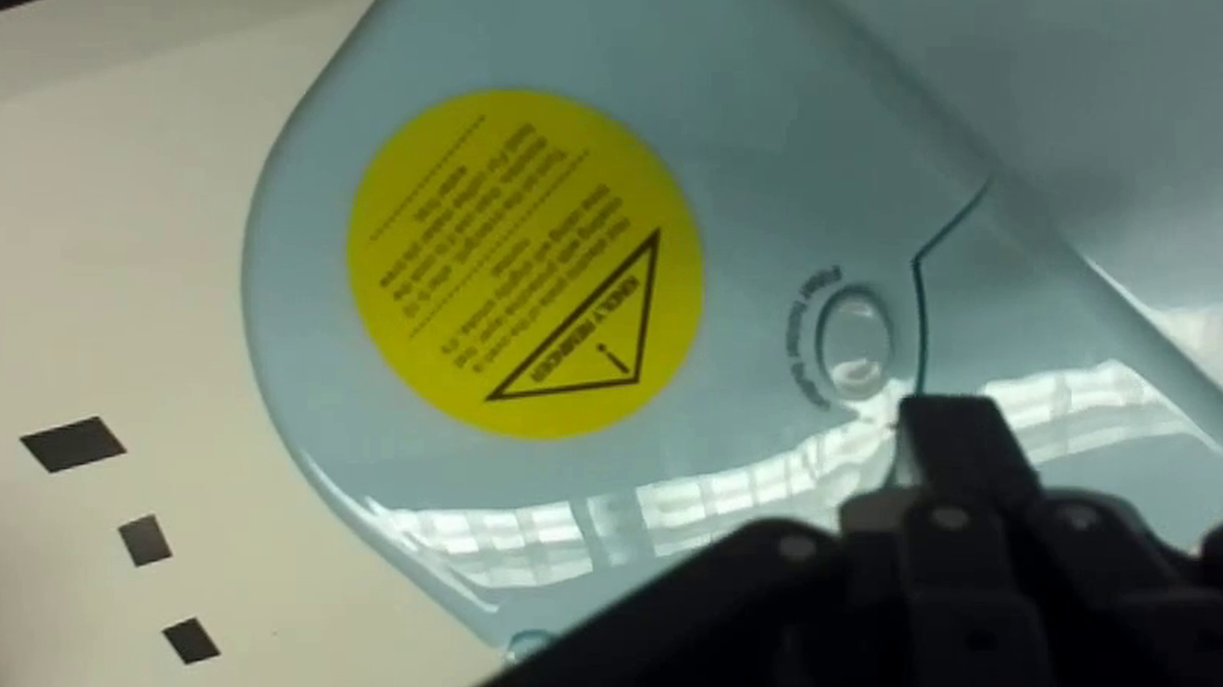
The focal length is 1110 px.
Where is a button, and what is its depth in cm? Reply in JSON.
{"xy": [857, 338], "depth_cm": 19.6}
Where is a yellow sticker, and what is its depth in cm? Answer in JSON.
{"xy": [527, 274], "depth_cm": 19.8}
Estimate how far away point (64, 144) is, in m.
0.41
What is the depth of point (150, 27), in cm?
39.6
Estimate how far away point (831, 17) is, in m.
0.18
